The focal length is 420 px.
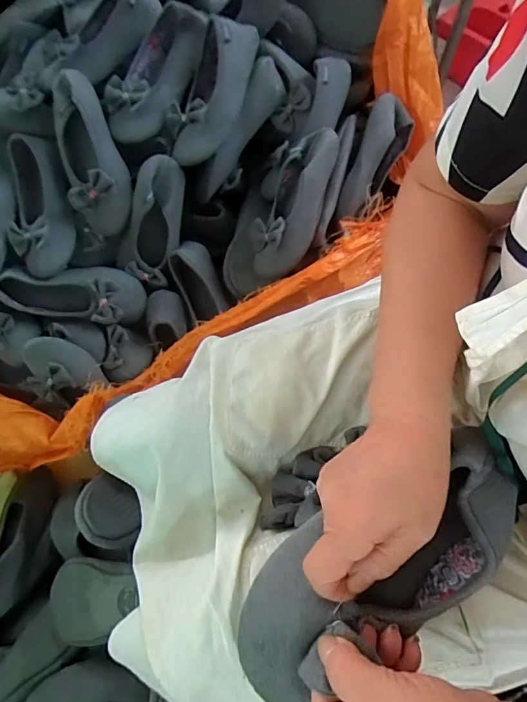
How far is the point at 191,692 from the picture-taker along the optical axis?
300mm

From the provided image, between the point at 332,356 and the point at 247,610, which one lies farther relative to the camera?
the point at 332,356

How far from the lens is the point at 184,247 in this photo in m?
0.724

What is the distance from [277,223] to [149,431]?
387 mm

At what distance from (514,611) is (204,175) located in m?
0.681

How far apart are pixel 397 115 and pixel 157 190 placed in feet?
1.311

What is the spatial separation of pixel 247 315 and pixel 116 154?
1.147 ft

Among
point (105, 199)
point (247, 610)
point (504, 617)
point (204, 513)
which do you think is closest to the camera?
point (247, 610)

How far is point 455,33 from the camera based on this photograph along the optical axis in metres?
0.871

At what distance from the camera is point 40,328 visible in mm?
725

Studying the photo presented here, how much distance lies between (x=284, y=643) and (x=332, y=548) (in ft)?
0.235

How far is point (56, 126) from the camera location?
71.1cm

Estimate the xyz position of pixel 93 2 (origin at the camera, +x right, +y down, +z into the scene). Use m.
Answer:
(-0.353, -0.722, 0.873)

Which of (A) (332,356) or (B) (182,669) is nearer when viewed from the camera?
(B) (182,669)

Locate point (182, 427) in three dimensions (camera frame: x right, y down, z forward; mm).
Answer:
(-70, 66, 363)

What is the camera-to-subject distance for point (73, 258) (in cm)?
73.1

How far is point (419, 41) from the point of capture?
66.6cm

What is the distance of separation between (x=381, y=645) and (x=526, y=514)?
147 millimetres

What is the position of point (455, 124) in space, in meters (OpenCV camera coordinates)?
(0.128, -0.151, 0.280)

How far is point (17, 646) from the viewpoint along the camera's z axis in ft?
1.867

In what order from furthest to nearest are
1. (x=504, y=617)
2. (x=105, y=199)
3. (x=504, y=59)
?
(x=105, y=199)
(x=504, y=617)
(x=504, y=59)

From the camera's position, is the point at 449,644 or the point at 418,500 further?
the point at 449,644

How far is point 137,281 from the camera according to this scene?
708 mm
